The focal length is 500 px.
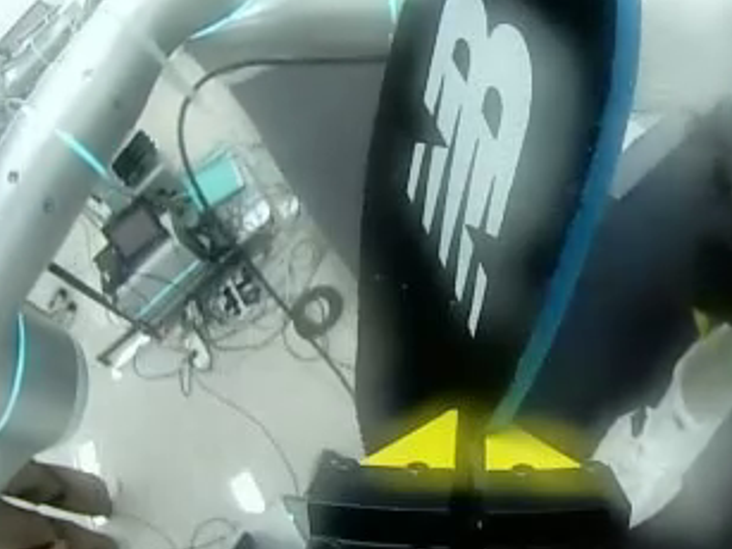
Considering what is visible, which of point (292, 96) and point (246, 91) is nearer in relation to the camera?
point (292, 96)

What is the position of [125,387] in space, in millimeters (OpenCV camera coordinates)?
(-1158, 540, 2153)

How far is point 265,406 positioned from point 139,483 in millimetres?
758

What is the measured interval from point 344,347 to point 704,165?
130.8cm

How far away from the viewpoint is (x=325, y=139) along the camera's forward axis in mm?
1055

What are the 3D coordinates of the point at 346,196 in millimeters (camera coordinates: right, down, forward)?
(-38, -144, 940)

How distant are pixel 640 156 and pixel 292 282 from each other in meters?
1.51

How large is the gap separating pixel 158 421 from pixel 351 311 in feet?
3.29

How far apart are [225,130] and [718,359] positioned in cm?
285.0

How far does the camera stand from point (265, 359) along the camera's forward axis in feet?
6.08

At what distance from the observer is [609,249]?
0.65 metres

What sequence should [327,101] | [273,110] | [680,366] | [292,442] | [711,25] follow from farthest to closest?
[292,442] > [273,110] > [327,101] > [680,366] > [711,25]

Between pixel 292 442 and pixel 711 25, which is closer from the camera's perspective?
pixel 711 25

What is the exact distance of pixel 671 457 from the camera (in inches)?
16.63

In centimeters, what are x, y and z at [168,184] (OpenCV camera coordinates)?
(-100.9, -41.8, 236.9)

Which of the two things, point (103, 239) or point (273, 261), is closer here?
point (273, 261)

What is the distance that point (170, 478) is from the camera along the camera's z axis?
180.0 cm

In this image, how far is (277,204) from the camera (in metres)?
2.21

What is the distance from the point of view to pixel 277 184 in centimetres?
227.9

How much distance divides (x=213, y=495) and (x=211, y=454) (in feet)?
0.52

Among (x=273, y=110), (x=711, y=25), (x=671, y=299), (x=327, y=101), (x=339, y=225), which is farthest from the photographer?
(x=273, y=110)

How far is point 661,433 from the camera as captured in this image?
415mm

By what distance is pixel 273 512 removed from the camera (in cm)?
117.3
